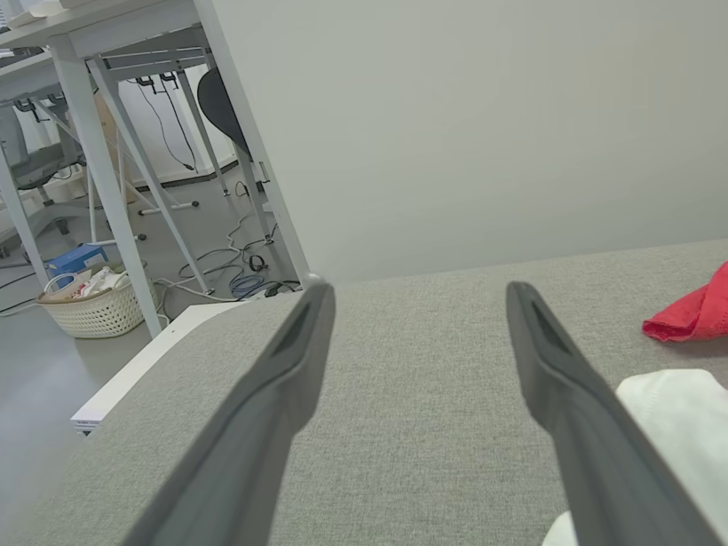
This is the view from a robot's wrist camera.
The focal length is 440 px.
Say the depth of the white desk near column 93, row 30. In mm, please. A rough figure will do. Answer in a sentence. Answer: As far as I can tell, the white desk near column 93, row 30 is 842 mm from the camera.
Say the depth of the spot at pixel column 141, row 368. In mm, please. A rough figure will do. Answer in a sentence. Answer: As far as I can tell, the spot at pixel column 141, row 368 is 831 mm from the camera.
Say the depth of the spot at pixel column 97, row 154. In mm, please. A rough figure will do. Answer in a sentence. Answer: As far as I can tell, the spot at pixel column 97, row 154 is 995 mm from the camera.
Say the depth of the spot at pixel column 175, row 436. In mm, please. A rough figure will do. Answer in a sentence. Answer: As far as I can tell, the spot at pixel column 175, row 436 is 338 mm from the camera.
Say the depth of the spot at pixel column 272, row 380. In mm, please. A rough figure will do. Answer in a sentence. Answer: As far as I can tell, the spot at pixel column 272, row 380 is 79 mm from the camera.
